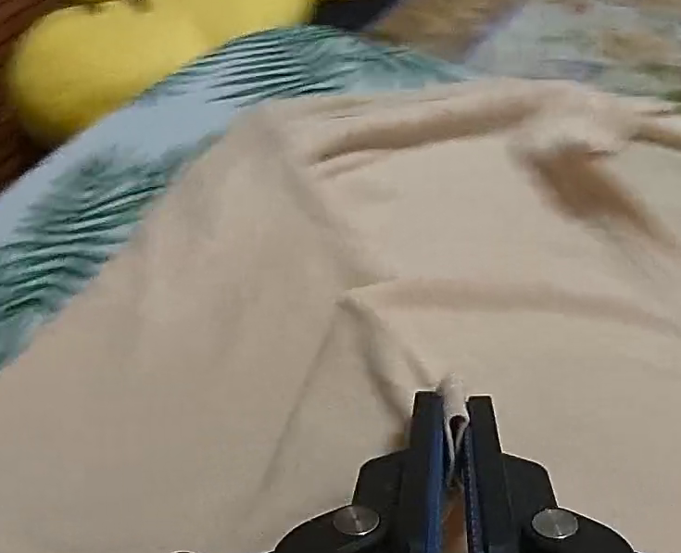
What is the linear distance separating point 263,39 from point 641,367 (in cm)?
27.2

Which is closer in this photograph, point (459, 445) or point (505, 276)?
point (459, 445)

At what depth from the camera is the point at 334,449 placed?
0.463 feet

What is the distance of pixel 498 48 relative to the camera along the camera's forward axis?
0.790m

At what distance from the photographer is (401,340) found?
0.525 feet

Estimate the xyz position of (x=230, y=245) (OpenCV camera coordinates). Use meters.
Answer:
(-0.038, -0.010, 0.192)

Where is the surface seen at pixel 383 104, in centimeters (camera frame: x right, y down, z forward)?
(1.7, -7.3, 23.4)

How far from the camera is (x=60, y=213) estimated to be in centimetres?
23.8

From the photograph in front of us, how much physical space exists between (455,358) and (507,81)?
0.415ft

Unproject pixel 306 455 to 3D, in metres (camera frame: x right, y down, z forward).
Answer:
(-0.010, 0.045, 0.142)

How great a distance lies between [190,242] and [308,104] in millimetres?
88

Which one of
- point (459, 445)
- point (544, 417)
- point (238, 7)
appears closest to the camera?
point (459, 445)

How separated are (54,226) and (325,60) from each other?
0.159 metres

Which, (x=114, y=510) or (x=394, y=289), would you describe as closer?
(x=114, y=510)

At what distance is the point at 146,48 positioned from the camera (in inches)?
21.15

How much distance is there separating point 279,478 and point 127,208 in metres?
0.143

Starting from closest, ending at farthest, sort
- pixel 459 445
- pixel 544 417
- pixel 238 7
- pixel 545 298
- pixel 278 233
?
pixel 459 445 < pixel 544 417 < pixel 545 298 < pixel 278 233 < pixel 238 7

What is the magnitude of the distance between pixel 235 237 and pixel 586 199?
0.122 metres

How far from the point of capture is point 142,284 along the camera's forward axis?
0.191 metres

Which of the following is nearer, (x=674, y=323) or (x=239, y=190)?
(x=674, y=323)

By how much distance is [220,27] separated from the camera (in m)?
0.585

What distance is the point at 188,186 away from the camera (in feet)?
0.716

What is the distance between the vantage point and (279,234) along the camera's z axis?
0.631 ft
